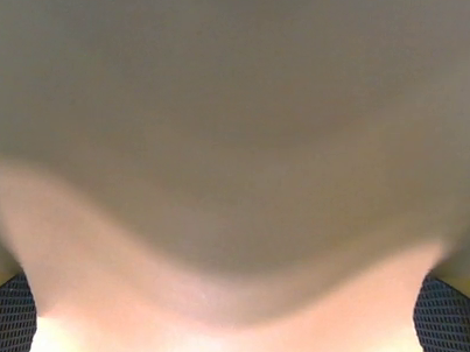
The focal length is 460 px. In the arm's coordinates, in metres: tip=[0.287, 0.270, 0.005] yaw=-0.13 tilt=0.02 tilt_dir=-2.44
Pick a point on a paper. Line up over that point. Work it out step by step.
Paper: at (218, 227)
Where the gripper would land: (226, 296)
Gap right in the image ≈ 0.000 m
Gap up in the image ≈ 0.019 m
Image right, in the arm's axes = (cos(yaw), sin(yaw)) = (cos(-0.13), sin(-0.13)) = (0.992, -0.130)
Image up, in the arm's axes = (-sin(yaw), cos(yaw)) = (0.130, 0.992)
Move = gap right * image right + gap up * image up = 0.000 * (0.992, -0.130) + 0.019 * (0.130, 0.992) = (0.002, 0.019) m
Target = tip + move = (0.287, 0.270) + (0.002, 0.019) = (0.289, 0.289) m
Length of the move = sqrt(0.002^2 + 0.019^2) = 0.019 m
Lined up before moving (within 0.02 m)? 0.019 < 0.02, so yes
